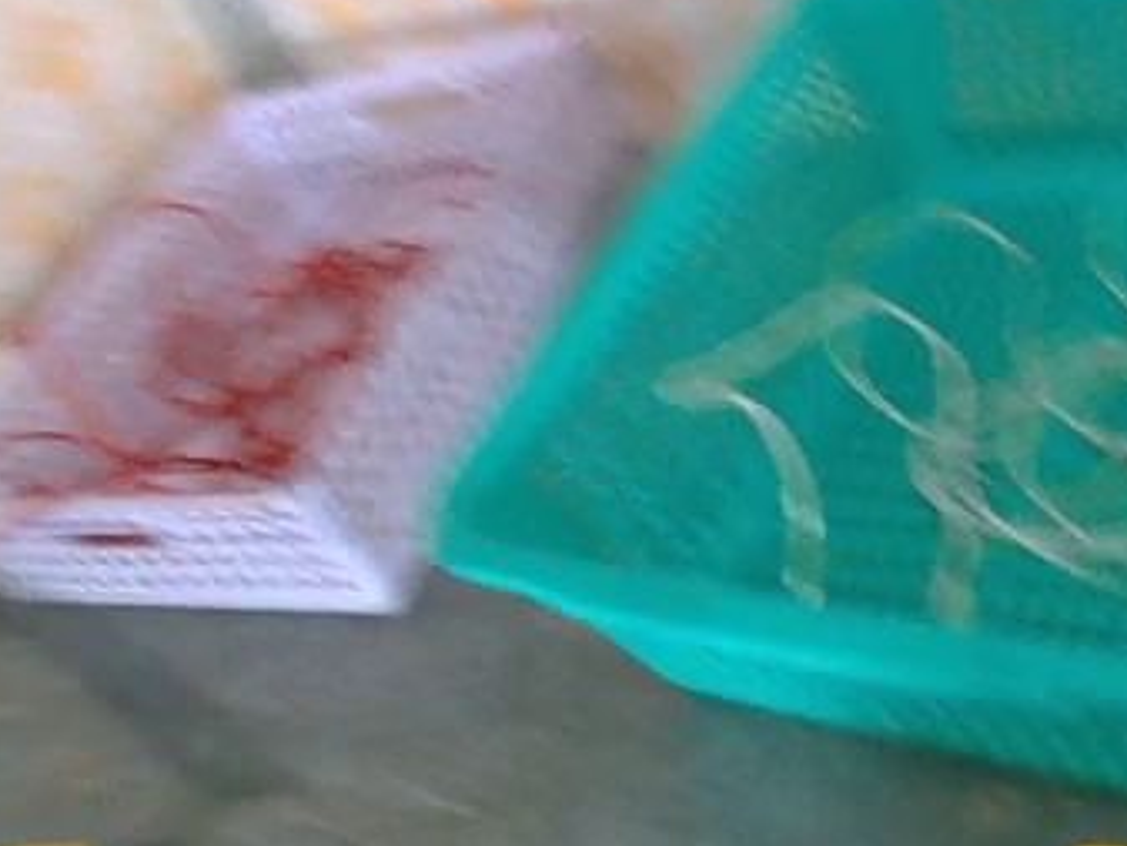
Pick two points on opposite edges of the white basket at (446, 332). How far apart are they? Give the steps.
Actual size ≈ 35.2 cm
Edge pixels: (123, 599), (531, 32)
Size in pixels = √((531 - 123)² + (599 - 32)²) = 699 px
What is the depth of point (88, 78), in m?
0.801
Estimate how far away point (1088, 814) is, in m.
0.356
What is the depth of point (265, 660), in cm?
54.0
